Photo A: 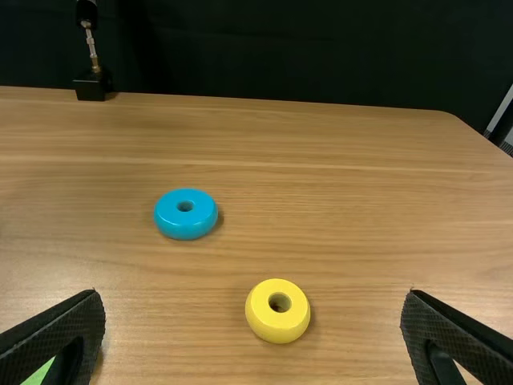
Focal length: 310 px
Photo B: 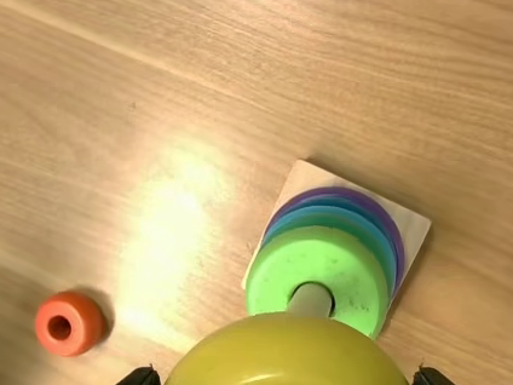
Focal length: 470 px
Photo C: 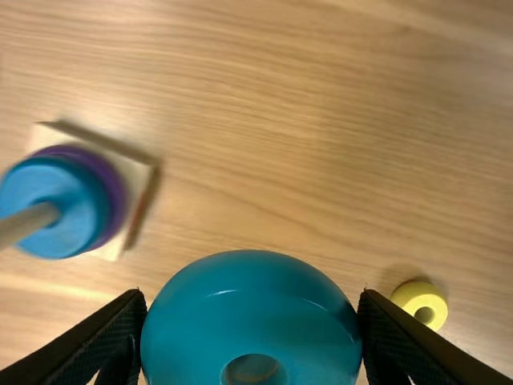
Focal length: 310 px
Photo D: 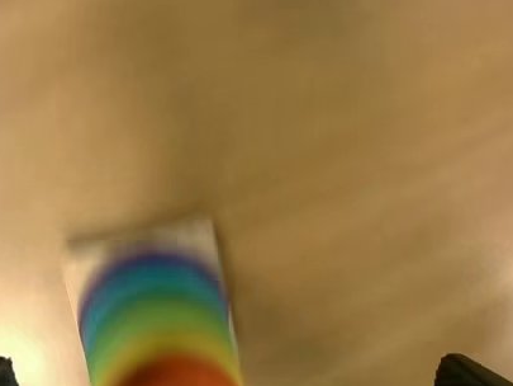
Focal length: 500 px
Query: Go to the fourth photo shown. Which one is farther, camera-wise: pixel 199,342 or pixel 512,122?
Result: pixel 512,122
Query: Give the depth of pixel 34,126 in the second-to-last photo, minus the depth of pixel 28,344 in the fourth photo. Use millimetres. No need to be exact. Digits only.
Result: -53
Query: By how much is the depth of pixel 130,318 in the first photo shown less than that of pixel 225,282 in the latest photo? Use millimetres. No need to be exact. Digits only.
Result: 63
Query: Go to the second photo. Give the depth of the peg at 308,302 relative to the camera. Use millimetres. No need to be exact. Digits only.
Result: 156
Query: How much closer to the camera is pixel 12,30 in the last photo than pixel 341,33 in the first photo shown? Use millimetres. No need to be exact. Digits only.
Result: 366
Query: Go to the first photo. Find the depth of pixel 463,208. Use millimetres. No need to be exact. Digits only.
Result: 377
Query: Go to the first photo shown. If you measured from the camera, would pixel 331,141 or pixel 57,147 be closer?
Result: pixel 57,147
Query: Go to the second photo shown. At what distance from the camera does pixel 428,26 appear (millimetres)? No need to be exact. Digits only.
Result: 263
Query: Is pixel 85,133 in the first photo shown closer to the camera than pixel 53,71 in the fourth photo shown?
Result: No
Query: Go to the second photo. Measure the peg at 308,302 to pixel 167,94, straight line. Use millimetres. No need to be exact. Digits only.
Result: 190
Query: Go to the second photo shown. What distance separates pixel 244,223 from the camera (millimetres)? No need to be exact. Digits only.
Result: 295
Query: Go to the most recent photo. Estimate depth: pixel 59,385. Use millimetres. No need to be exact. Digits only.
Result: 274
